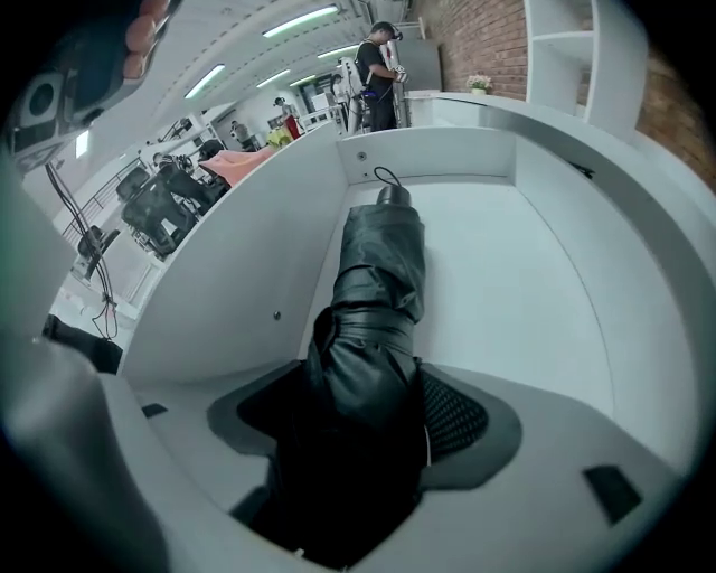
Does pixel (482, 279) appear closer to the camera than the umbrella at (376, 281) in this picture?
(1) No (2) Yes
(1)
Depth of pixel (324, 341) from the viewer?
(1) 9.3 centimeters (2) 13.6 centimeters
(1)
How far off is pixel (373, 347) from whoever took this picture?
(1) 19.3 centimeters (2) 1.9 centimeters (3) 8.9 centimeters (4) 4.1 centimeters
(3)
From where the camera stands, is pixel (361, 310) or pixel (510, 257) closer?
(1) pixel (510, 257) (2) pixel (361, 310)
(2)
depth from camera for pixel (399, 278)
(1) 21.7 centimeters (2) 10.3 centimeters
(2)
